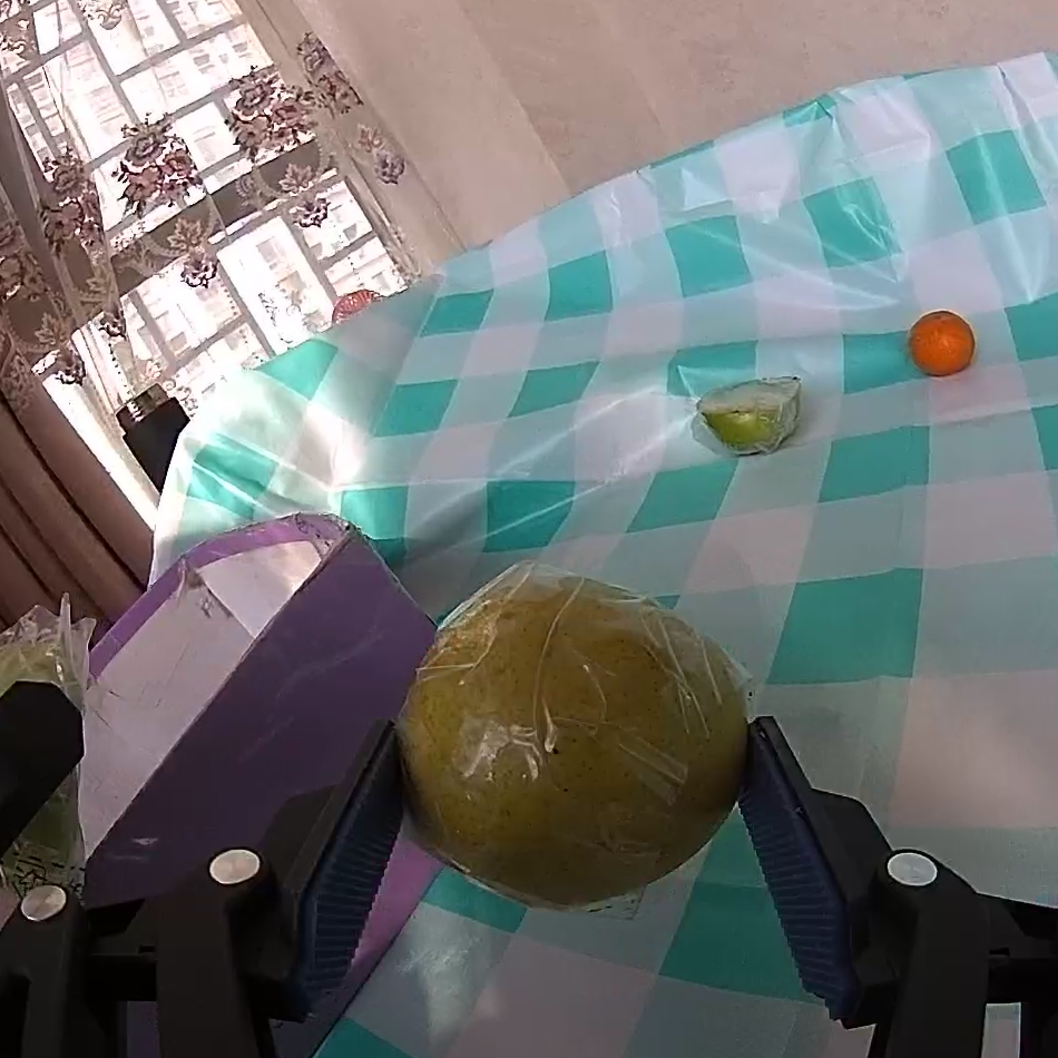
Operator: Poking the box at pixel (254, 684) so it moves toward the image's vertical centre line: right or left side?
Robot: left
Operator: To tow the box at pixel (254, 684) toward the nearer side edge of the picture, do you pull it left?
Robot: yes
